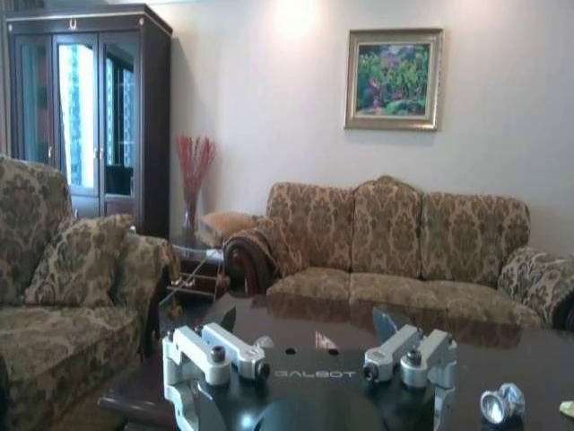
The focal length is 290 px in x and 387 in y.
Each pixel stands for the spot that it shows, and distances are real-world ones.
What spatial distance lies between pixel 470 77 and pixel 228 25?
7.234 ft

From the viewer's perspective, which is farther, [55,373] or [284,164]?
[284,164]

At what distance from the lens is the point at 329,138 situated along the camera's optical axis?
2670mm

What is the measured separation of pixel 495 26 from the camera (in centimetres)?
237.6

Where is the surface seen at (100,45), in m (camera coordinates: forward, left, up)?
(2.629, 1.731, 1.167)

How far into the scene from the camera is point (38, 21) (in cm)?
274.9

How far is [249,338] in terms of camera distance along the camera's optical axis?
1.03m

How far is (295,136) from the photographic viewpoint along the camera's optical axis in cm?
272.9

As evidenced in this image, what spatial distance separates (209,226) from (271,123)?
95.3cm

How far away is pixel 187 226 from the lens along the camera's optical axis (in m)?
2.73

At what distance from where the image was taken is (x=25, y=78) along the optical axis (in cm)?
290.0

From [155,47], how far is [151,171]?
863mm

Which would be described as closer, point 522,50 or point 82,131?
point 522,50

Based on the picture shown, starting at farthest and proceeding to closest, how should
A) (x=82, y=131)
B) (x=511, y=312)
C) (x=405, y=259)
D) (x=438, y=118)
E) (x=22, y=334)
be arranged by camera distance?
(x=82, y=131)
(x=438, y=118)
(x=405, y=259)
(x=511, y=312)
(x=22, y=334)

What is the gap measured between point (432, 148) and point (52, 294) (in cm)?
269.7

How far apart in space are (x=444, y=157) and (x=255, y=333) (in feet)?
7.04

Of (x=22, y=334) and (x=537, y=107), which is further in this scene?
(x=537, y=107)

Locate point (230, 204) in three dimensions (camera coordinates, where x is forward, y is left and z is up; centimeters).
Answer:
(287.3, 60.5, 9.6)

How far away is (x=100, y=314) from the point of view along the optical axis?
4.169 feet

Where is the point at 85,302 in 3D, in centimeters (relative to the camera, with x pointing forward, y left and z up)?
(133.1, 94.9, -29.4)

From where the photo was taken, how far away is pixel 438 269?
85.35 inches

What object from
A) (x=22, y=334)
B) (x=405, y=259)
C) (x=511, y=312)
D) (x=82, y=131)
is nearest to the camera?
(x=22, y=334)

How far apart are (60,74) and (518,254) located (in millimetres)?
4073
